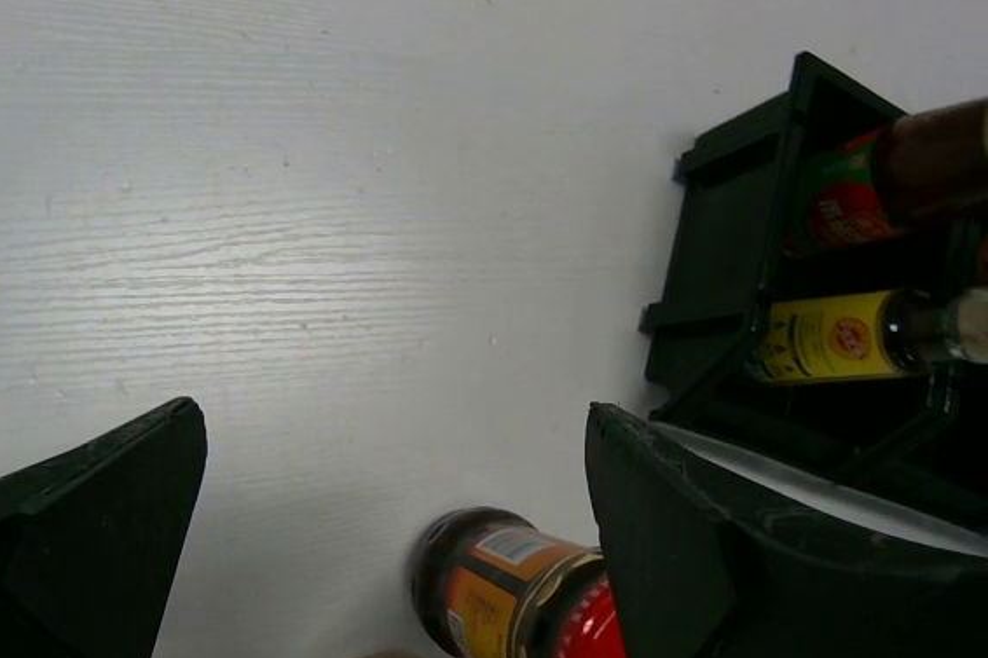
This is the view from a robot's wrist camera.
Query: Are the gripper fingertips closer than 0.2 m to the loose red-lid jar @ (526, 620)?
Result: yes
